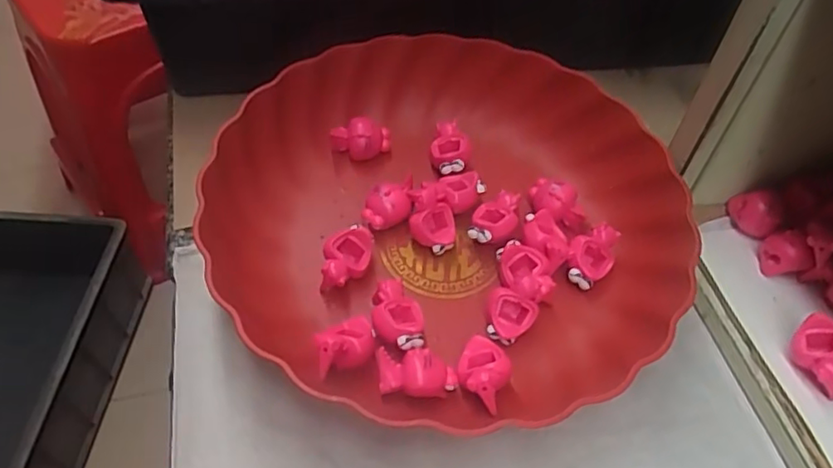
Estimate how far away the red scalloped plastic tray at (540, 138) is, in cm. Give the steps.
Edge pixels: (194, 240), (701, 240)
Actual span ≈ 27.2 cm
Apparent span = 701 - 194 = 507 px
Focal length ≈ 610 px
Distance from the camera = focal length · actual span / apparent span = 610 · 27.2 / 507 = 32.7 cm
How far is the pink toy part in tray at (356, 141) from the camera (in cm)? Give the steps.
Edge pixels: (330, 138), (390, 138)
Actual span ≈ 3.7 cm
Apparent span = 390 - 330 = 60 px
Distance from the camera = focal length · actual span / apparent span = 610 · 3.7 / 60 = 37.6 cm
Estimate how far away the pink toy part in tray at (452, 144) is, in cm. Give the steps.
Edge pixels: (450, 121), (450, 175)
Actual span ≈ 3.3 cm
Apparent span = 175 - 121 = 54 px
Distance from the camera = focal length · actual span / apparent span = 610 · 3.3 / 54 = 37.3 cm
